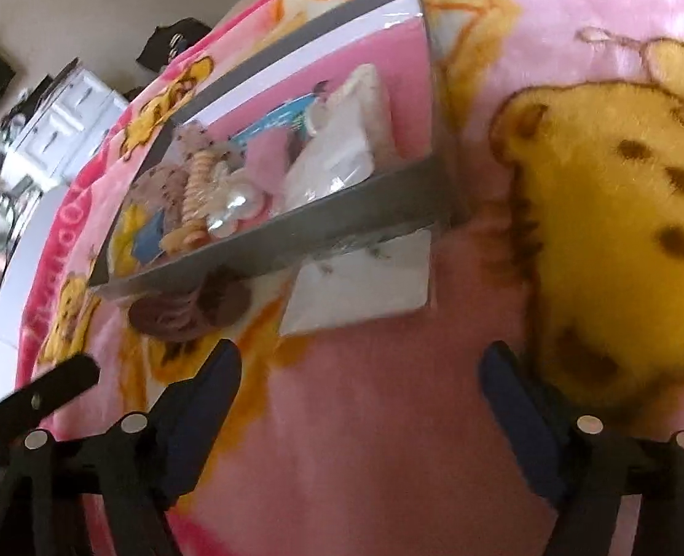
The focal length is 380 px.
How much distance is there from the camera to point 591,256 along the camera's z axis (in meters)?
0.10

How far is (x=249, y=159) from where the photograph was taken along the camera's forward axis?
0.682 ft

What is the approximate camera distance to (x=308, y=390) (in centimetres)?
14.5

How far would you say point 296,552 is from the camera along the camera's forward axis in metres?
0.11

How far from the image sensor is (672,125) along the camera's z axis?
96mm

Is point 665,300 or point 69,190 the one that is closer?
point 665,300

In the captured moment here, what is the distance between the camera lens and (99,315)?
32.2cm

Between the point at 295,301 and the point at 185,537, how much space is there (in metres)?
0.14

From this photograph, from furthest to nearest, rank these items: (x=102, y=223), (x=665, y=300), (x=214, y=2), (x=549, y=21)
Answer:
(x=214, y=2) > (x=102, y=223) > (x=549, y=21) > (x=665, y=300)

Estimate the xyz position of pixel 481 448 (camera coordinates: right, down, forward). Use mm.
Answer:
(40, 51, 99)

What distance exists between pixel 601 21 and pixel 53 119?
5.504 feet

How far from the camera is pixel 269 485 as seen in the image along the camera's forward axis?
133mm

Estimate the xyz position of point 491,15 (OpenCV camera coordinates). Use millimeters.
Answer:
(100, -176, 195)

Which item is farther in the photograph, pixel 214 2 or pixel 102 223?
pixel 214 2

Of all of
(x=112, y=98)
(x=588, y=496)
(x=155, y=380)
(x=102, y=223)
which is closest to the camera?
(x=588, y=496)

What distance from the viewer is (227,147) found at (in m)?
0.25

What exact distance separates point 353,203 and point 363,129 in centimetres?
2.9

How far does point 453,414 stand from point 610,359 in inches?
2.00

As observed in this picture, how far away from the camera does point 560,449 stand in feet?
0.20

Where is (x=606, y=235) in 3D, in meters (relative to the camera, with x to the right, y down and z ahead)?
(0.088, -0.012, 0.103)

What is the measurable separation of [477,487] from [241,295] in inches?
5.71

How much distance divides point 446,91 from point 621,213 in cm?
11.0

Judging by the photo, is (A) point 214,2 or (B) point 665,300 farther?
(A) point 214,2
